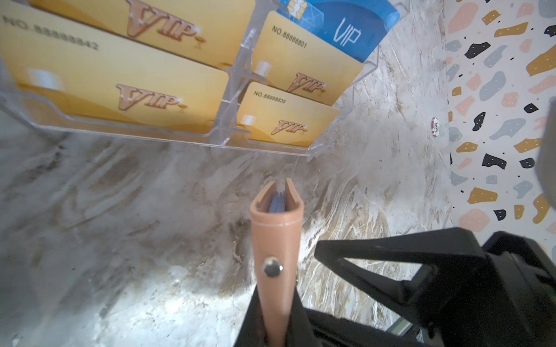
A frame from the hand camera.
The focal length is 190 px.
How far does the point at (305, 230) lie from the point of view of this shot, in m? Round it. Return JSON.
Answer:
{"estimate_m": 0.21}
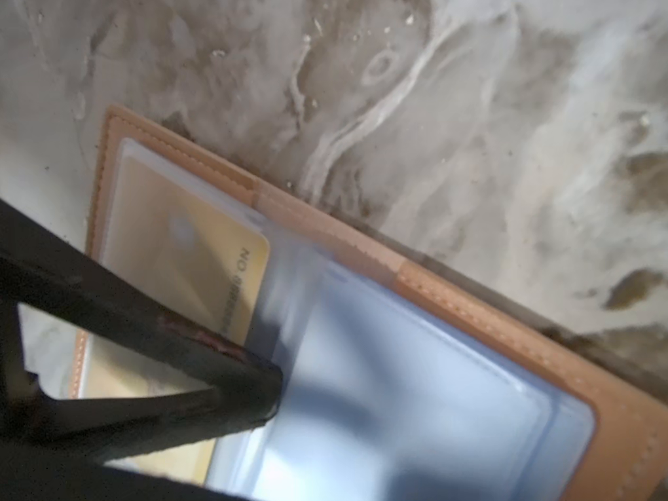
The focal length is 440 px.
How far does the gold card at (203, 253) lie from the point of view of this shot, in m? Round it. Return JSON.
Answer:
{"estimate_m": 0.12}
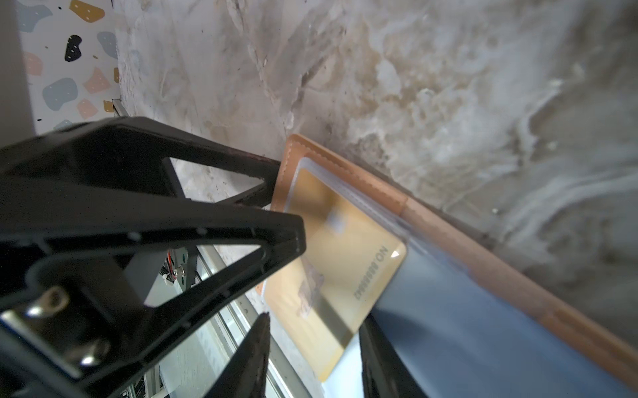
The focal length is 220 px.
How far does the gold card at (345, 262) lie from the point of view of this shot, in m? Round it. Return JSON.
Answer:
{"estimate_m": 0.09}
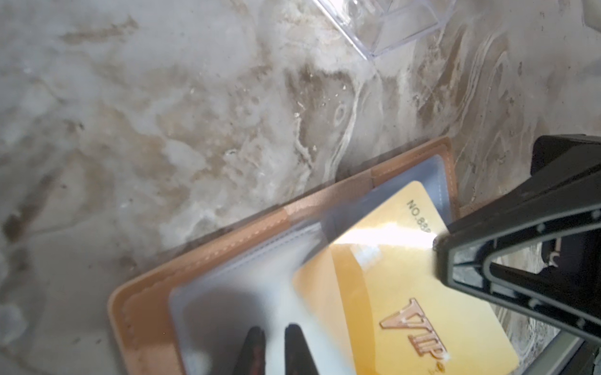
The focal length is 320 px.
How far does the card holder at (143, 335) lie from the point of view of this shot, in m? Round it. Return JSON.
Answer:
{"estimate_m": 0.09}
